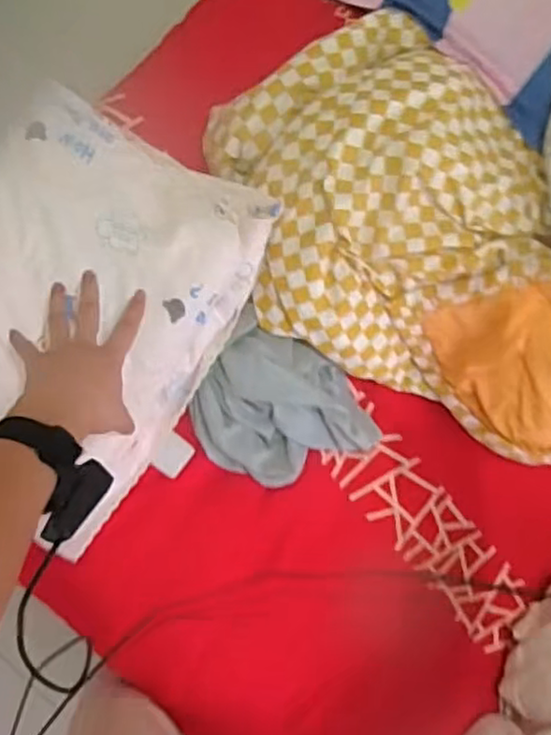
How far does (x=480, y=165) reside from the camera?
2.757 ft

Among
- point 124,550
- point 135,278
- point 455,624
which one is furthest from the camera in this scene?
point 455,624

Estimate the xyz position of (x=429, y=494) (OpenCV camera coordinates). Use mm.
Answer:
(222, 184, 977)

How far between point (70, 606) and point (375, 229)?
0.599m

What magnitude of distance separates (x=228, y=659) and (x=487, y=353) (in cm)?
54.0

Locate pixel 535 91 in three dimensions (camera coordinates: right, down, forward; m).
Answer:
(0.335, -0.354, 0.903)

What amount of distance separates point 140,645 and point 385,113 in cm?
73.0

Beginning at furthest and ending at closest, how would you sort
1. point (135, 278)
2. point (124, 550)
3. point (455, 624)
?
point (455, 624) > point (124, 550) > point (135, 278)

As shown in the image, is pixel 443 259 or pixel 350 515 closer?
pixel 443 259

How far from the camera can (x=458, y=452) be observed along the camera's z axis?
1068 mm

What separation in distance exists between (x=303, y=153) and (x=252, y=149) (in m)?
0.086

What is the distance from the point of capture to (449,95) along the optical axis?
0.853 m

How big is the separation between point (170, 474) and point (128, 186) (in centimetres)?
36.2

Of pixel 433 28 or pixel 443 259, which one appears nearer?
pixel 443 259

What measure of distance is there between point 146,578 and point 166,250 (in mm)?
420

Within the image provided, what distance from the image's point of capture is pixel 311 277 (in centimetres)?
83.9

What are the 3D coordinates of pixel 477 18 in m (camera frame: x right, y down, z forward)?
(0.261, -0.449, 0.910)

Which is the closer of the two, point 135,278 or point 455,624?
point 135,278

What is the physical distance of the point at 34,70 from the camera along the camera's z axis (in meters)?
1.680

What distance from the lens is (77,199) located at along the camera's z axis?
0.806 meters

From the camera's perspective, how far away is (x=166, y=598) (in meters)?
0.888

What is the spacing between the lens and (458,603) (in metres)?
0.971

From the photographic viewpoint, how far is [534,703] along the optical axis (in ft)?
2.915
